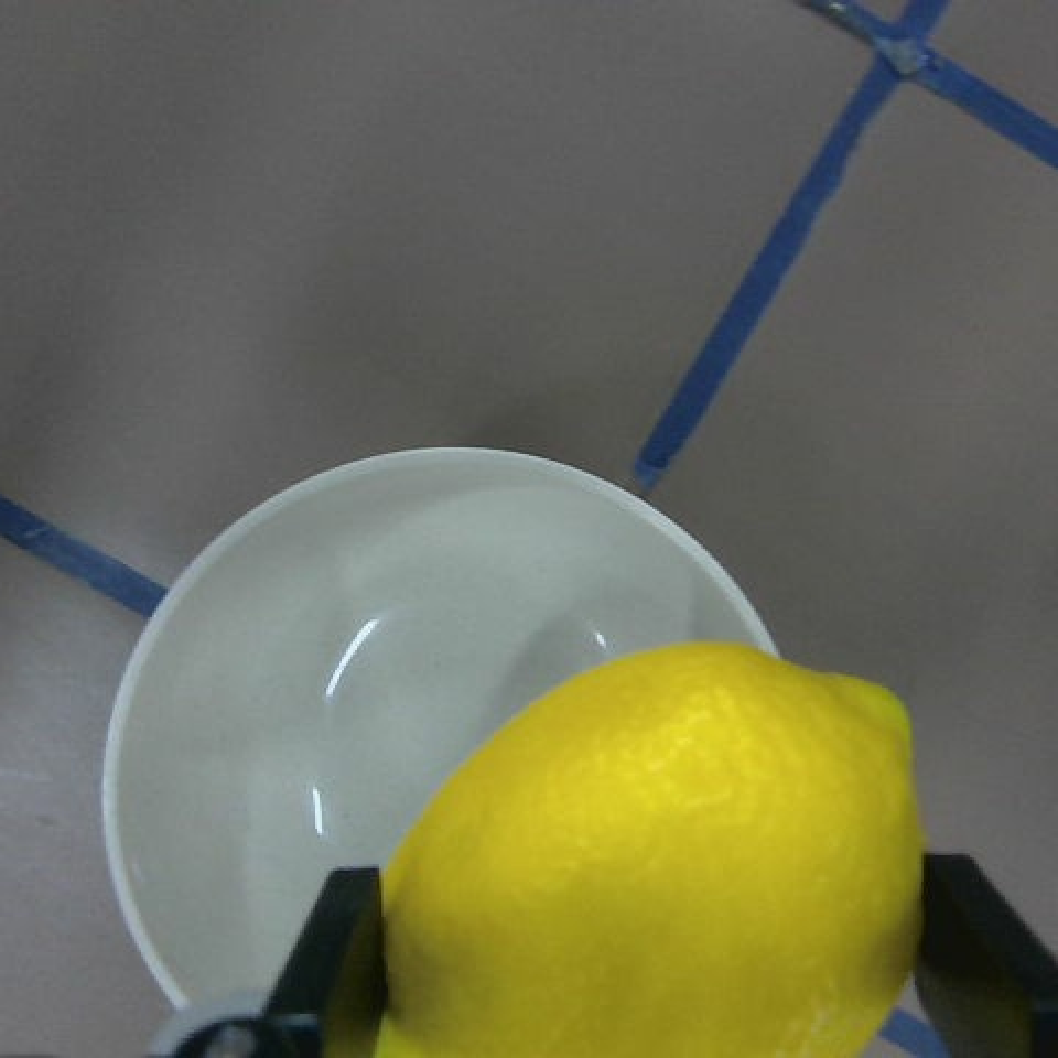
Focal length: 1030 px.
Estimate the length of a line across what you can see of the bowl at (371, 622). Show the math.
Actual size ~ 13.5 cm
Edge pixels: (109, 851), (634, 498)
Apparent size = sqrt((634 - 109)**2 + (851 - 498)**2) = 633 px
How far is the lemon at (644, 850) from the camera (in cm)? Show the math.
Actual size ~ 7.9 cm
Edge pixels: (397, 850), (920, 850)
Apparent size = 920 - 397 = 523 px
Depth = focal length * actual size / apparent size = 1030 * 7.9 / 523 = 15.6 cm
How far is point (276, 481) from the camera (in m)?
0.288
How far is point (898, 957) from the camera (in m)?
0.147
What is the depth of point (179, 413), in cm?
28.6
